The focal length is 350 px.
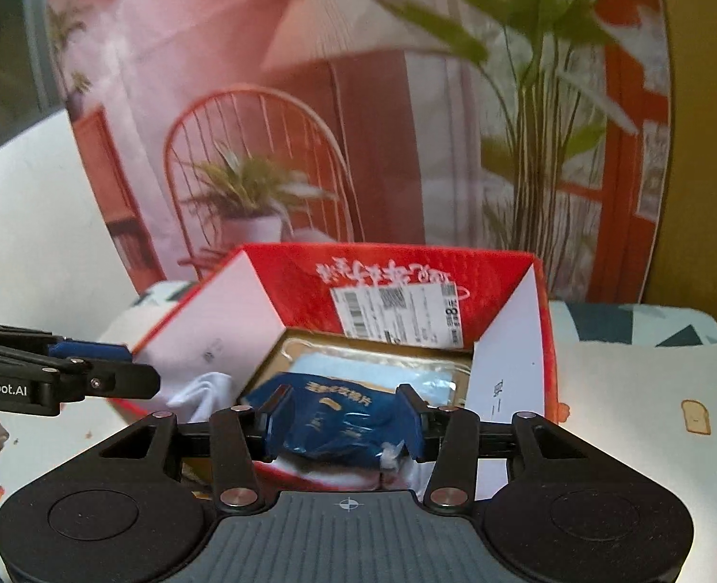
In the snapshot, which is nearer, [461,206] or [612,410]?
[612,410]

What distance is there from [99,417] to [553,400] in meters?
0.499

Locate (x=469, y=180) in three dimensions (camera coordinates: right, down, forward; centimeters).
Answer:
(16.7, -16.7, 50.4)

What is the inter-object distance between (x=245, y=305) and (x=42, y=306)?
3.456ft

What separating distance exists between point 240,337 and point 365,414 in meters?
0.174

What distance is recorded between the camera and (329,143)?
1.760 feet

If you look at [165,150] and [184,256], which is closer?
[165,150]

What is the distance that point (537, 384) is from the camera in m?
0.190

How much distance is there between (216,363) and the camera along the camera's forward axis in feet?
1.110

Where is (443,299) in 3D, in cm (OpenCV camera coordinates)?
(8.1, 0.8, 33.7)

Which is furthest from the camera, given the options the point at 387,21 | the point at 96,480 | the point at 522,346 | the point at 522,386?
the point at 387,21

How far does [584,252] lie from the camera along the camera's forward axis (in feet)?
1.597

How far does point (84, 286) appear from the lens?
3.191ft

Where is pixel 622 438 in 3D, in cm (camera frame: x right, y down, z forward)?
(25.1, 13.3, 24.7)

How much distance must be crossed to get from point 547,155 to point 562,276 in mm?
202

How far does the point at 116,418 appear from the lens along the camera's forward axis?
358mm

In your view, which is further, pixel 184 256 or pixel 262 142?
pixel 184 256

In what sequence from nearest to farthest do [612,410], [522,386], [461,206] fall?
[522,386] < [612,410] < [461,206]

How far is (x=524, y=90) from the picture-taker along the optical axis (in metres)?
0.395

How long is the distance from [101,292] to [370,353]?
111.3cm

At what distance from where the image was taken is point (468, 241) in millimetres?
559

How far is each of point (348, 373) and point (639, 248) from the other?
496 millimetres

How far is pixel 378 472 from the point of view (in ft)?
0.791
